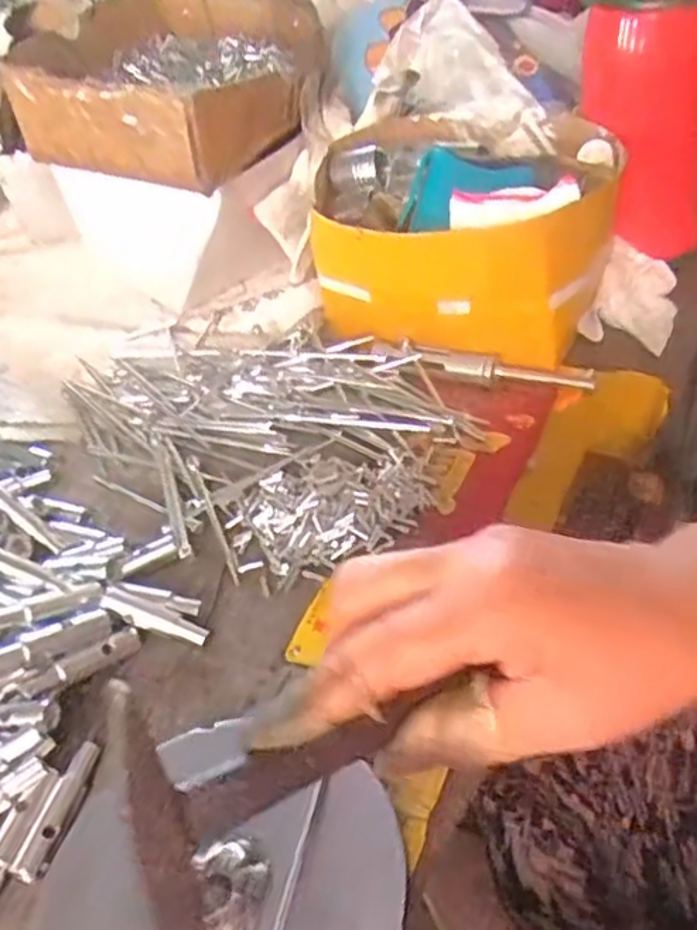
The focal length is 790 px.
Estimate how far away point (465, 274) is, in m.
0.439
